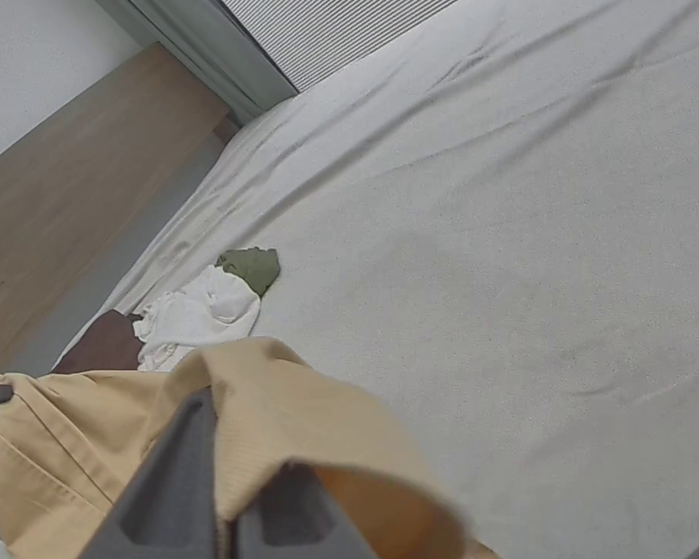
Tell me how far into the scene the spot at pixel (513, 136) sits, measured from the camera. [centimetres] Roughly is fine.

roughly 41 centimetres

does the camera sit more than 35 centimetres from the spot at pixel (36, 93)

yes

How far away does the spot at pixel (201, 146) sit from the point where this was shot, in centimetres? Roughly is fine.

roughly 123 centimetres

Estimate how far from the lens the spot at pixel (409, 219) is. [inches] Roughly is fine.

roughly 17 inches

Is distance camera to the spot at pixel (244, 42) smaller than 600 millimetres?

no

